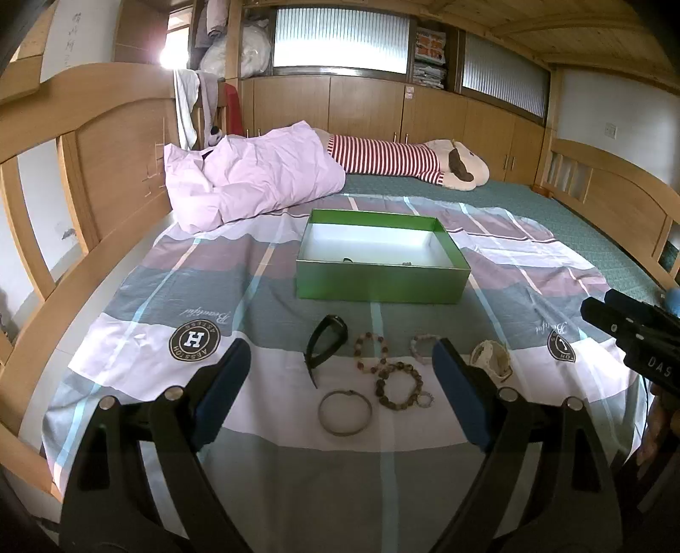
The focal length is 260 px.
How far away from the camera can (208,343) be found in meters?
0.32

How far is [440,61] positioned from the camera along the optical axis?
45.82 inches

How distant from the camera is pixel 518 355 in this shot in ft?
1.06

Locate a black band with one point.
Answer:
(325, 340)

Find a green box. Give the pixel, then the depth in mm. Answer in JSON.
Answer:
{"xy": [383, 282], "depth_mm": 394}

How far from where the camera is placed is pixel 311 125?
117.9 centimetres

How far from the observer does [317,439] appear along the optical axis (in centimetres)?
23.1

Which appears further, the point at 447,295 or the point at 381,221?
the point at 381,221

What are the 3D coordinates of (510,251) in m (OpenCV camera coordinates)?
(0.461, -0.052, 0.600)

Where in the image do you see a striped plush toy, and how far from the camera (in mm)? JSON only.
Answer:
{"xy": [408, 163], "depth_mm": 1074}

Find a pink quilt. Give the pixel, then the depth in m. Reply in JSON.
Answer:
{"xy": [251, 178], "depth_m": 0.645}

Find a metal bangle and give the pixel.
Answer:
(345, 412)

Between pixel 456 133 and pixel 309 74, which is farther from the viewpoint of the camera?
pixel 456 133

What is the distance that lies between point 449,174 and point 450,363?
1139mm

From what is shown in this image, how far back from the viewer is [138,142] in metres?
0.43

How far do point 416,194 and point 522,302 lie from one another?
618 mm

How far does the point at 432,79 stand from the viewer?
1.24 metres

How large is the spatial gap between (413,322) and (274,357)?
0.21 meters

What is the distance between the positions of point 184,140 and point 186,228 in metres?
0.32

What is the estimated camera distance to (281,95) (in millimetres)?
1074

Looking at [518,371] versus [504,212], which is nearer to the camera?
[518,371]

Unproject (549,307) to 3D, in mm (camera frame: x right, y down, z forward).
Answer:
(413, 73, 390)
